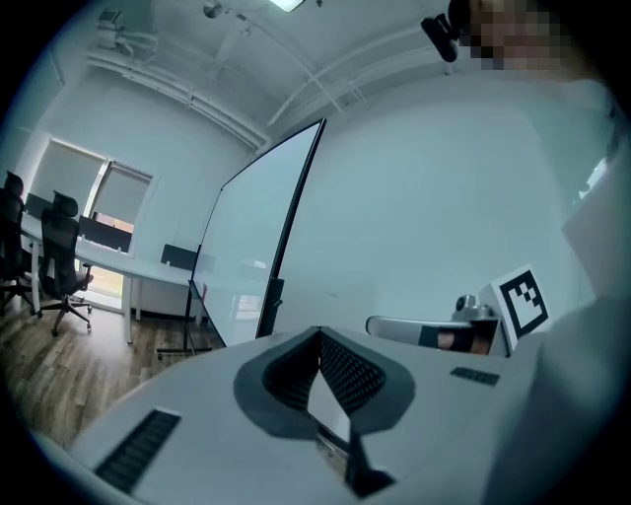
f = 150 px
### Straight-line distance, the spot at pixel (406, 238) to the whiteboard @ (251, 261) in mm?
835 mm

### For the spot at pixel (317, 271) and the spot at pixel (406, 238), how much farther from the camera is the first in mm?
371 mm

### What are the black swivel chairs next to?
A long white desk

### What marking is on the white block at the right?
It has a black square marker with a blocky black and white pattern inside.

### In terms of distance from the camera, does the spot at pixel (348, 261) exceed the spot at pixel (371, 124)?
no

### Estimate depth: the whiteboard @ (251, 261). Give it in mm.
453 mm

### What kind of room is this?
An office with white walls

